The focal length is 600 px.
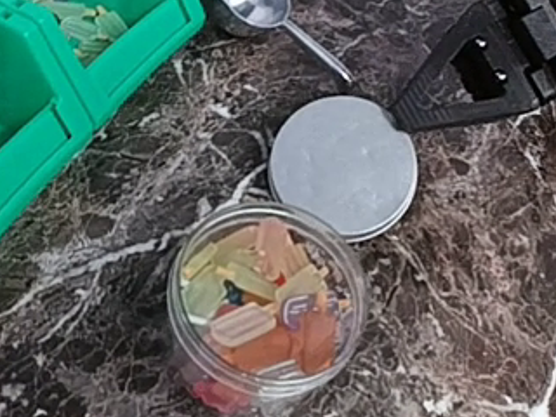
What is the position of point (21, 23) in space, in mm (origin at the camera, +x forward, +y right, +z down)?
(256, -121, -89)

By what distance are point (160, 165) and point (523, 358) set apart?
0.797 feet

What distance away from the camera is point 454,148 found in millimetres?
416

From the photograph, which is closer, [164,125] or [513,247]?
[164,125]

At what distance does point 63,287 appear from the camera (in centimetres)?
27.5

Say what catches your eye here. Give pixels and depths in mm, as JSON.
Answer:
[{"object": "jar", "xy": [266, 303], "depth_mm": 242}]

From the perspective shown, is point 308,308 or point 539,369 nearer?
point 308,308

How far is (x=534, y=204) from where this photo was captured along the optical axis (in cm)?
41.0

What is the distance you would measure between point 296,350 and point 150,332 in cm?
8.0

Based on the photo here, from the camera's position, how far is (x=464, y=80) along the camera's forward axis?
13.51 inches

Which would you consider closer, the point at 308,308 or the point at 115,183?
the point at 308,308

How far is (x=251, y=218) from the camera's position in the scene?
263mm

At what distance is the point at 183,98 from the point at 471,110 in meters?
0.174

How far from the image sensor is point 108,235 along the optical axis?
0.979 feet

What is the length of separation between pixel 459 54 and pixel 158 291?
0.692 feet

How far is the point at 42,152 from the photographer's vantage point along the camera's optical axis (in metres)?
0.271

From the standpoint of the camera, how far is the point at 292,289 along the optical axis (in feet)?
0.820

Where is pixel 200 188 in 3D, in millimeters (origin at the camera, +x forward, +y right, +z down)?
(331, -43, -11)
